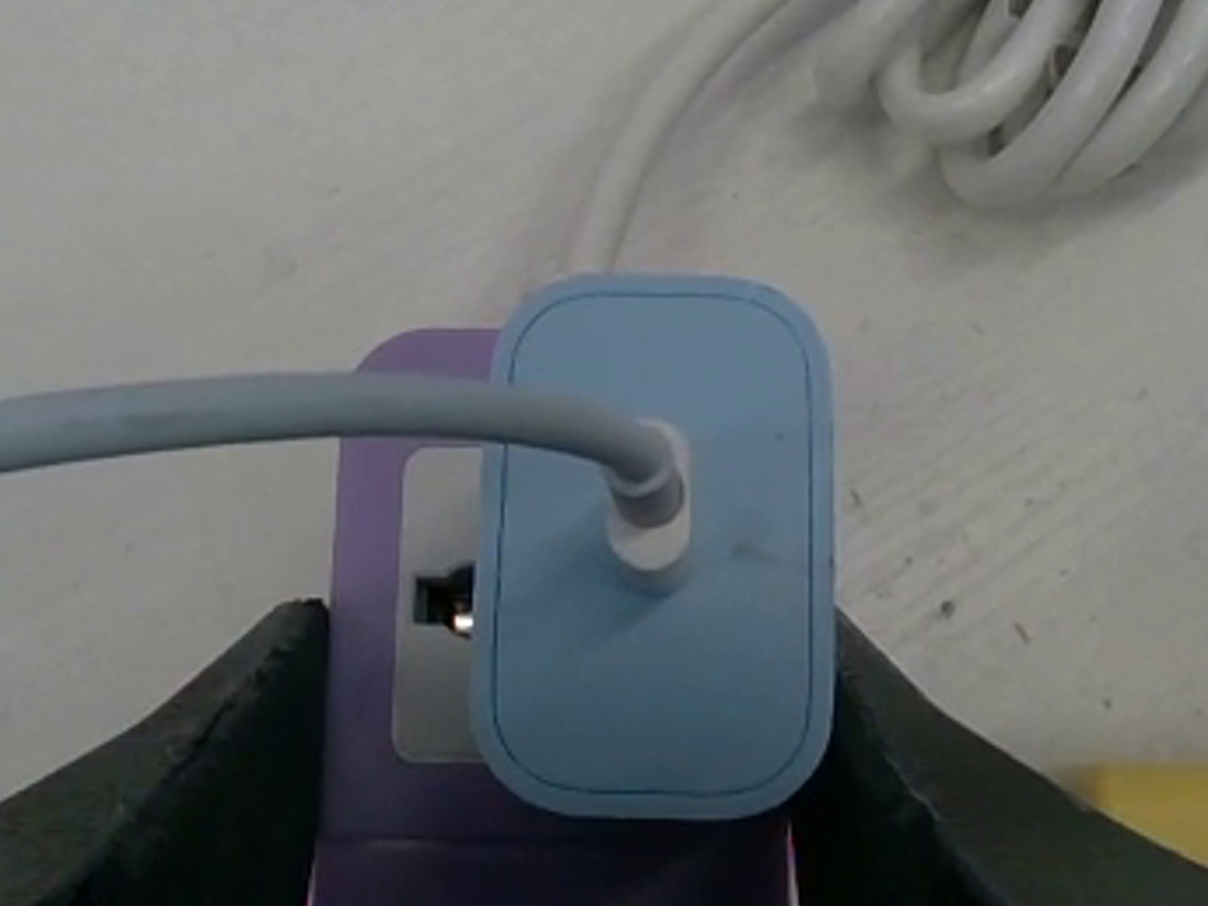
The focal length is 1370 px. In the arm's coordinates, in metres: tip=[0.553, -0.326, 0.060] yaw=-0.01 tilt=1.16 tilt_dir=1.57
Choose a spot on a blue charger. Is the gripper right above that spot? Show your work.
Blue charger: pixel (632, 701)
Going straight down, the gripper lands at: (567, 624)
Offset right in the picture ≈ 0.009 m
Offset up in the picture ≈ -0.013 m
Picture right, in the arm's axes = (cos(yaw), sin(yaw)) = (cos(-0.01), sin(-0.01)) = (1.000, -0.010)
Picture up, in the arm's axes = (-sin(yaw), cos(yaw)) = (0.010, 1.000)
Move = offset right × picture right + offset up × picture up = 0.009 × (1.000, -0.010) + (-0.013) × (0.010, 1.000) = (0.009, -0.013) m
New position = tip + move = (0.553, -0.326) + (0.009, -0.013) = (0.562, -0.339) m
Length of the move = √(0.009² + (-0.013)²) = 0.016 m
Lined up (within 0.02 m)? 0.016 < 0.02, so yes
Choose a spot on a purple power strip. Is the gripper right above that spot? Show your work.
Purple power strip: pixel (428, 844)
Going straight down, the gripper lands at: (567, 624)
Offset right in the picture ≈ -0.010 m
Offset up in the picture ≈ -0.022 m
Picture right, in the arm's axes = (cos(yaw), sin(yaw)) = (cos(-0.01), sin(-0.01)) = (1.000, -0.010)
Picture up, in the arm's axes = (-sin(yaw), cos(yaw)) = (0.010, 1.000)
Move = offset right × picture right + offset up × picture up = -0.010 × (1.000, -0.010) + (-0.022) × (0.010, 1.000) = (-0.010, -0.022) m
New position = tip + move = (0.553, -0.326) + (-0.010, -0.022) = (0.543, -0.348) m
Length of the move = √((-0.010)² + (-0.022)²) = 0.024 m
Lined up (within 0.02 m)? 0.024 ≥ 0.02, so no
